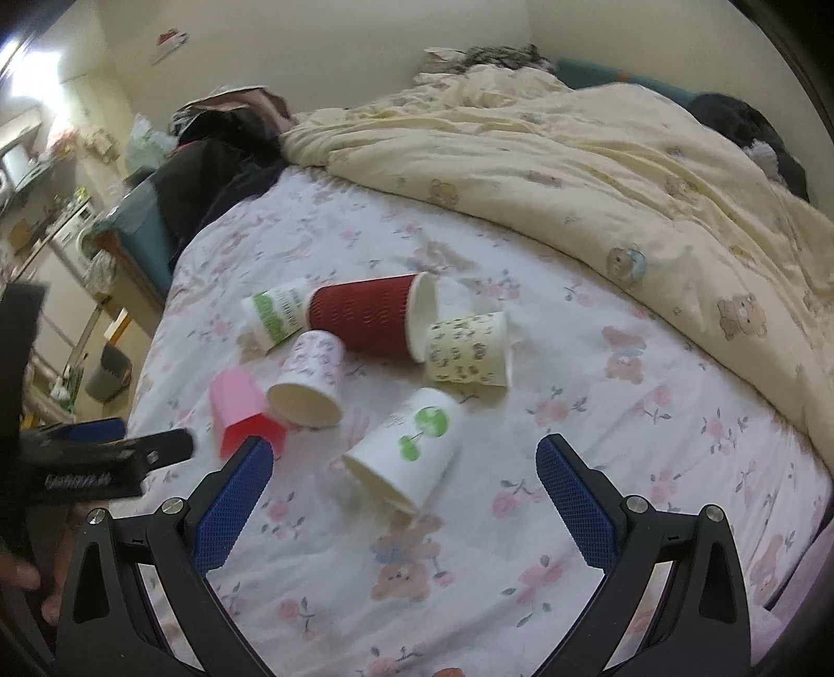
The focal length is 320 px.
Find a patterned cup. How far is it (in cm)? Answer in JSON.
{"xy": [305, 393], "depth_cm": 25.9}
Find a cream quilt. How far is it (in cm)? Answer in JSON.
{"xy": [609, 175], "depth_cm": 37.2}
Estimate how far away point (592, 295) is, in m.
0.311
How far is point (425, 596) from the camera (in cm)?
18.2
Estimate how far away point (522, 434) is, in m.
0.253
